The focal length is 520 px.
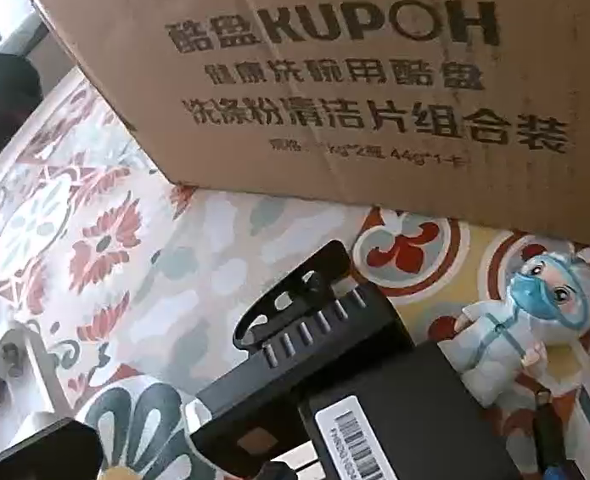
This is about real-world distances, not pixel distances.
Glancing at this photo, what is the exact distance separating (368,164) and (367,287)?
48 mm

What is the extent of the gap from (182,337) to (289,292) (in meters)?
0.052

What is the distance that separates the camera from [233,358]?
185 mm

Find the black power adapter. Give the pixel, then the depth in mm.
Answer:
[410, 460], 109 mm

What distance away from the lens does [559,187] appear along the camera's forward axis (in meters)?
0.138

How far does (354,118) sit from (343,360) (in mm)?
73

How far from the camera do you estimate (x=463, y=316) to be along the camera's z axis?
5.93 inches

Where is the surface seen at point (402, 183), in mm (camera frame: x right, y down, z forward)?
(36, -20, 175)

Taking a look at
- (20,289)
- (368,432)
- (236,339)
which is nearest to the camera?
(368,432)

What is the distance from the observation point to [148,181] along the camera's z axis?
278 millimetres

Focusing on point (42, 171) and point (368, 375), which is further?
point (42, 171)

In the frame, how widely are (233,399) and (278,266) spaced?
0.070 m

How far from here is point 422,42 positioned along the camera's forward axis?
120 mm

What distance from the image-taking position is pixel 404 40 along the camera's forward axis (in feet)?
0.401

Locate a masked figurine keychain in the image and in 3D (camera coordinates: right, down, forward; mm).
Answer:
(520, 324), at (60, 22, 129)

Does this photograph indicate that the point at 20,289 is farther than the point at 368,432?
Yes

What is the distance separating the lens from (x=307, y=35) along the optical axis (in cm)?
13.6

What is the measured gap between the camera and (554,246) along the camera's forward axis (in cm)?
16.1

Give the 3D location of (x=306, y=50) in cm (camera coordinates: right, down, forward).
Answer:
(0.1, -5.3, 14.1)
